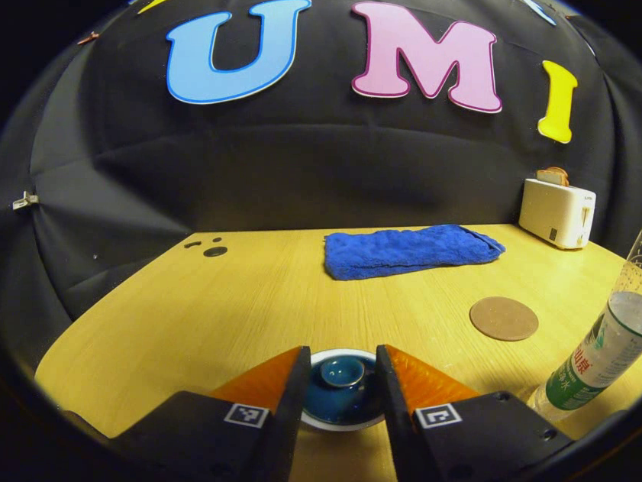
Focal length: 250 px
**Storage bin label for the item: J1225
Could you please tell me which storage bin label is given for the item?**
The storage bin label is J1225.

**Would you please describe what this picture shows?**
A gripper is over a light wooden table with a round blue object between its fingers, and a folded blue cloth, a toaster, a round brown disc and a bottle are on the table in front of a black backdrop with colourful letters.

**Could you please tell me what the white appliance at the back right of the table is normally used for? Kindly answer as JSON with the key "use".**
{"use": "toasting bread"}

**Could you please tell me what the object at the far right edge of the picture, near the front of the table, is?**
It is a clear plastic bottle with a green and white label.

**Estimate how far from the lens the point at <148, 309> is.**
Around 0.283 m.

